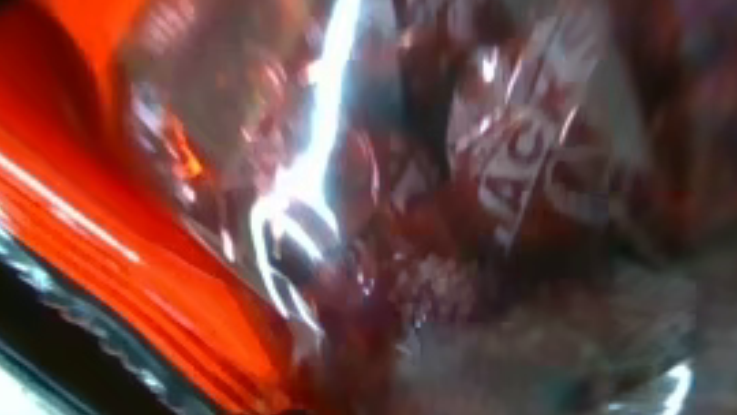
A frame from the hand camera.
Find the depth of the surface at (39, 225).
Approximately 90 millimeters.
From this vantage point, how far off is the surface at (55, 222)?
Approximately 90 millimeters.
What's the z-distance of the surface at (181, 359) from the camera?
Approximately 96 millimeters.
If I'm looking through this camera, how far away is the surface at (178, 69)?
Approximately 92 millimeters.
